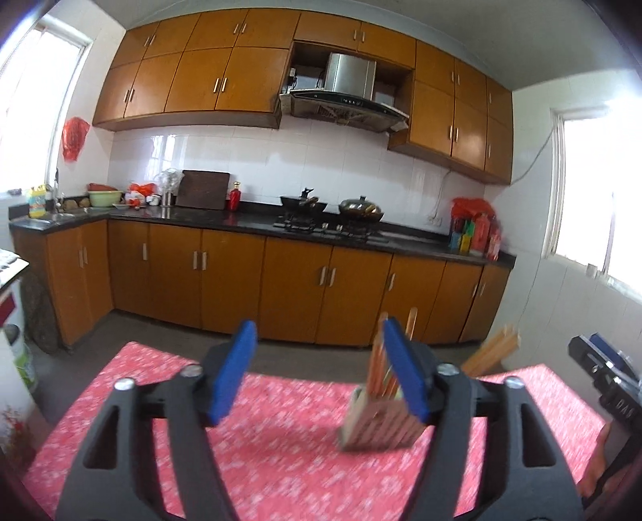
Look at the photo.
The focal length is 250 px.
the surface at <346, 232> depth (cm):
152.2
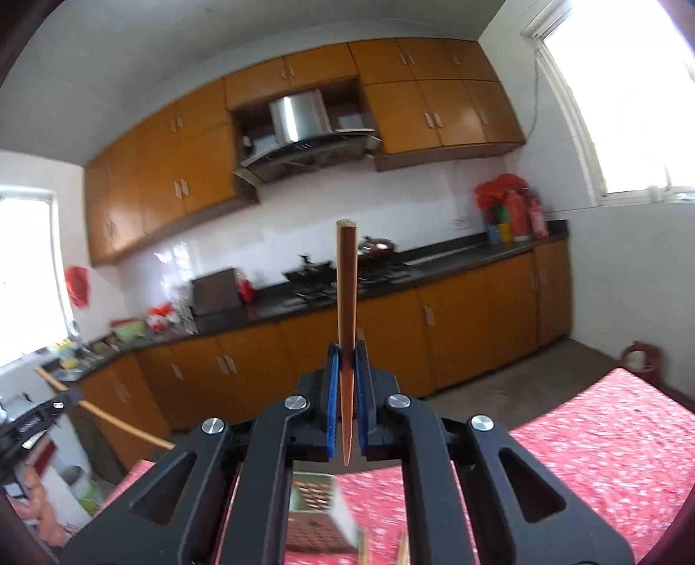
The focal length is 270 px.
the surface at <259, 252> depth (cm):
186.3
